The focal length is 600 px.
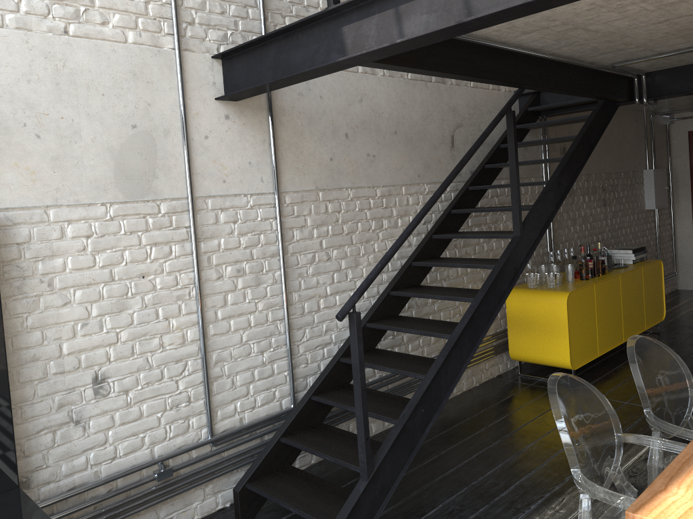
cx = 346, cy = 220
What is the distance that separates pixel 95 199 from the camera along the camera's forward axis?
2.85m

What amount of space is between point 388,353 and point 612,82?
2.72m

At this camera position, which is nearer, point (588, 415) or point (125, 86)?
point (588, 415)

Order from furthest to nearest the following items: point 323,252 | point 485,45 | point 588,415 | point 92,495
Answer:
1. point 323,252
2. point 485,45
3. point 92,495
4. point 588,415

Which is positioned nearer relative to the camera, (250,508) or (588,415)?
(588,415)

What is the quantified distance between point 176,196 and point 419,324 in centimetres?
162

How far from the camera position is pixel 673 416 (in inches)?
102

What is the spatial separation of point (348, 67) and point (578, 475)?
1885 millimetres

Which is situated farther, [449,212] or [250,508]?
[449,212]

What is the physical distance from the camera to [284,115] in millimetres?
3658

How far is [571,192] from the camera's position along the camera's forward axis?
6298 millimetres

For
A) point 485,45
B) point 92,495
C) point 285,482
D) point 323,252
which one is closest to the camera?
point 92,495

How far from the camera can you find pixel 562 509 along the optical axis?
3.04 metres

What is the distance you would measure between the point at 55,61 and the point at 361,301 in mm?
2349

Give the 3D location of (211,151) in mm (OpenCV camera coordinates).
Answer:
(-743, -384, 3298)

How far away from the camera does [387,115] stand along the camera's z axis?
4.31 meters

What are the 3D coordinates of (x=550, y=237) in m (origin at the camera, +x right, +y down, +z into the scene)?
(2.03, 0.17, 5.96)

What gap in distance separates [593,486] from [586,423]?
28 cm

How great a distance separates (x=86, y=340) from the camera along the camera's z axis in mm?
2813

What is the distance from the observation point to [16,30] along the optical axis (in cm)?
263

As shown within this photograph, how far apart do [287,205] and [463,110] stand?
2.04 m

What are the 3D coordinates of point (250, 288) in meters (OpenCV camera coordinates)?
(-0.55, 0.40, 3.46)

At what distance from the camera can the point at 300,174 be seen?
3.73 meters
